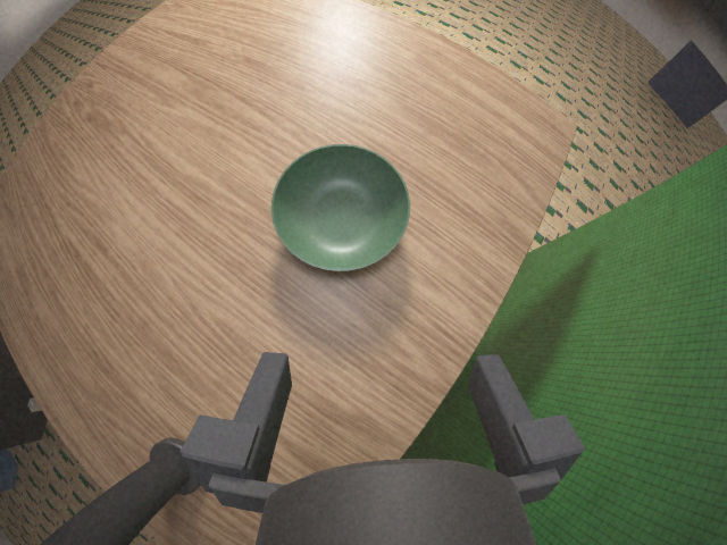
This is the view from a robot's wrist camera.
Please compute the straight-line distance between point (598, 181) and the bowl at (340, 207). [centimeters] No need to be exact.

Around 150 centimeters.

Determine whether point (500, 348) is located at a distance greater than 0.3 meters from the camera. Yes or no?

Yes.

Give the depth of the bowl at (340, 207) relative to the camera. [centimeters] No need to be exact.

It's 44 centimeters away.

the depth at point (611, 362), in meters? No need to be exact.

Roughly 0.40 meters.

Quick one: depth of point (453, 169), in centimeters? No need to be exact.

47 centimeters or so.

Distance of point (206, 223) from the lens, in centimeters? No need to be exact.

I'd estimate 42 centimeters.

